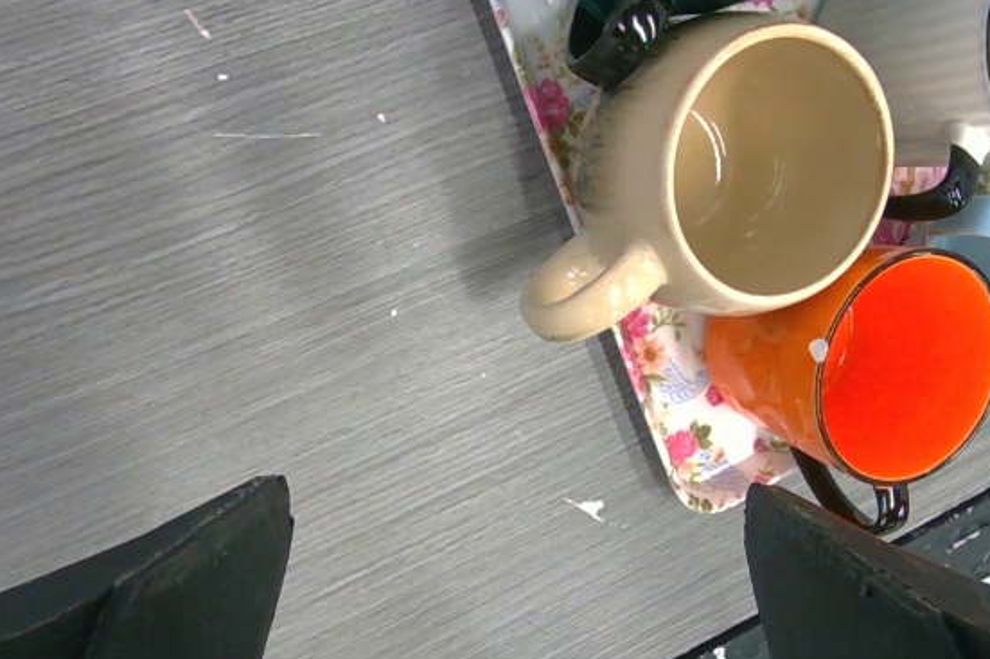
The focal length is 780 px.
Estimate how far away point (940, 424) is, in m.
0.294
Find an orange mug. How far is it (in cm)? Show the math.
Location: (863, 369)
Opposite edges: (787, 440), (976, 270)
Span in the image = sqrt((976 - 787)^2 + (440 - 270)^2) = 254 px
Real span: about 9.0 cm
Depth = focal length * real span / span in the image = 780 * 9.0 / 254 = 27.6 cm
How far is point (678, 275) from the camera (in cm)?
24.9
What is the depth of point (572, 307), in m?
0.252
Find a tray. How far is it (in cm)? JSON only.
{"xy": [721, 455], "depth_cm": 36.9}
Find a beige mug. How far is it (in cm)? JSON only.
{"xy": [737, 149], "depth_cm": 30.0}
